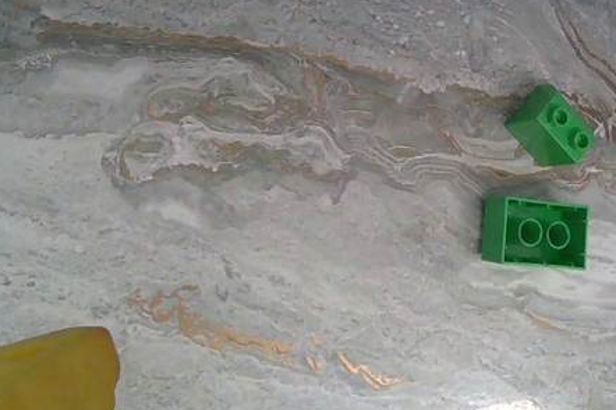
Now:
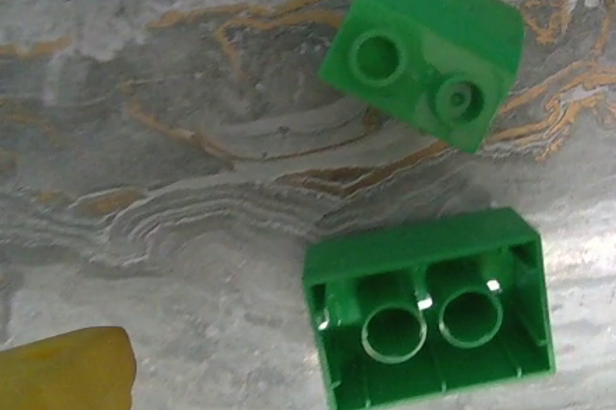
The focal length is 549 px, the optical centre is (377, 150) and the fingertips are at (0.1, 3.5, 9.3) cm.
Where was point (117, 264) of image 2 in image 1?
[400, 182]
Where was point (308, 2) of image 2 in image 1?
[506, 98]
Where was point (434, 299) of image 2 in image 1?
[546, 222]
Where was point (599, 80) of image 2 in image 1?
[601, 166]
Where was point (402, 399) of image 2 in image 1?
[528, 263]
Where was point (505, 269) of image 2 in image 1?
[572, 219]
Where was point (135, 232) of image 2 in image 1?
[413, 169]
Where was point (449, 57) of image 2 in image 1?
[579, 125]
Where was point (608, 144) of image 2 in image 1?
[600, 194]
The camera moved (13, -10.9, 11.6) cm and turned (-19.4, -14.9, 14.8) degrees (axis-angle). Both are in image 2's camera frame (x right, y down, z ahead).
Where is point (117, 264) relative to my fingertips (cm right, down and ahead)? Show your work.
Same point in image 1: (400, 182)
Lens distortion: small
Without the rotation = (400, 182) rotated by (19.4, 14.9, -14.8) degrees = (535, -38)
Disparity in x = 535 − 117 = 418 px
Pixels from centre = 535 − 377 = 158 px
Depth = (focal length × move right − pixels from centre × move ahead) ÷ disparity = (549 × 13 − 158 × 11.6) ÷ 418 = (7137 − 1832.8) ÷ 418 = 5304.2 ÷ 418 = 12.7 cm
Right of the camera = (x − centre x) × depth ÷ focal length = (117 − 377) × 12.7 ÷ 549 = -6.0 cm
Down from the camera = (y − centre y) × depth ÷ focal length = (264 − 150) × 12.7 ÷ 549 = 2.6 cm
Offset = (right, down, depth) − fingertips = (-6.0, 2.6, 12.7) − (0.1, 3.5, 9.3) = (-6.1, -0.9, 3.4) cm
Between the fingers? no
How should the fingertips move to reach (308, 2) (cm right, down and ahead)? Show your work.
Same point in image 1: (506, 98)
Lens distortion: small
Without the rotation = (506, 98) rotated by (19.4, 14.9, -14.8) degrees = (646, -182)
Disparity in x = 646 − 308 = 338 px
Pixels from centre = 646 − 377 = 269 px
Depth = (focal length × move right − pixels from centre × move ahead) ÷ disparity = (549 × 13 − 269 × 11.6) ÷ 338 = (7137 − 3120.4) ÷ 338 = 4016.6 ÷ 338 = 11.9 cm
Right of the camera = (x − centre x) × depth ÷ focal length = (308 − 377) × 11.9 ÷ 549 = -1.5 cm
Down from the camera = (y − centre y) × depth ÷ focal length = (2 − 150) × 11.9 ÷ 549 = -3.2 cm
Offset = (right, down, depth) − fingertips = (-1.5, -3.2, 11.9) − (0.1, 3.5, 9.3) = (-1.6, -6.7, 2.6) cm
Between the fingers? no
